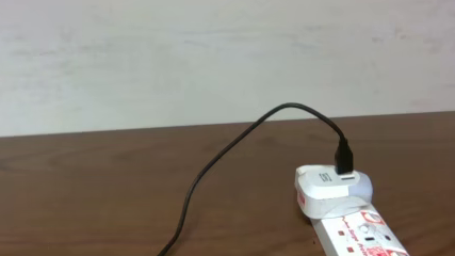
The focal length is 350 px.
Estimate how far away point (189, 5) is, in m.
0.519
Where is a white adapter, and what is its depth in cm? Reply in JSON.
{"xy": [366, 253], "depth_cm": 29.7}
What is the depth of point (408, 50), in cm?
56.4
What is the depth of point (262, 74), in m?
0.576
